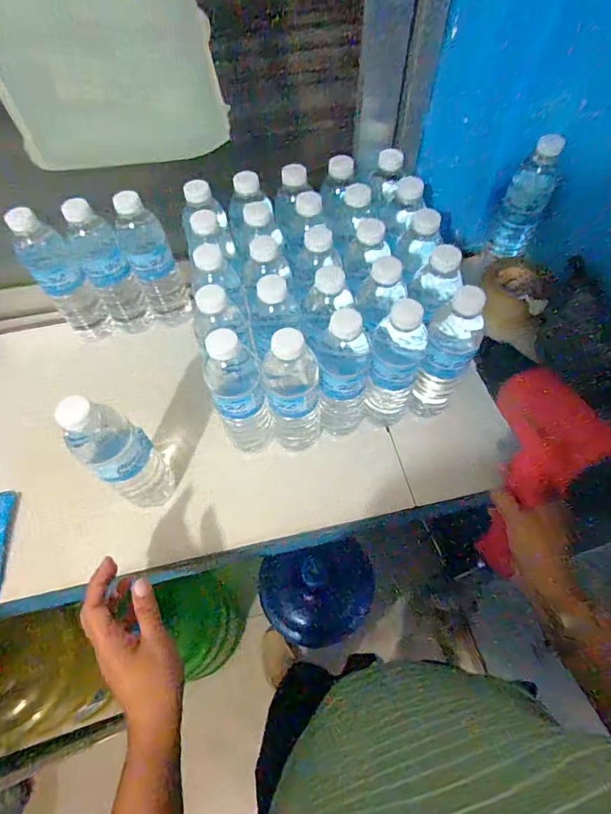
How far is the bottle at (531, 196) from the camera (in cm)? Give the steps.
Endpoints: (557, 134), (497, 259)
True size: about 20.0 cm
Apparent size = sqrt((557 - 497)^2 + (259 - 134)^2) = 139 px
Focal length: about 420 px
Depth = focal length * true size / apparent size = 420 * 20.0 / 139 = 60.4 cm
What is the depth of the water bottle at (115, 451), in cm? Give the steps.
Endpoints: (56, 406), (174, 493)
True size: about 15.9 cm
Apparent size = sqrt((174 - 56)^2 + (493 - 406)^2) = 147 px
Depth = focal length * true size / apparent size = 420 * 15.9 / 147 = 45.4 cm
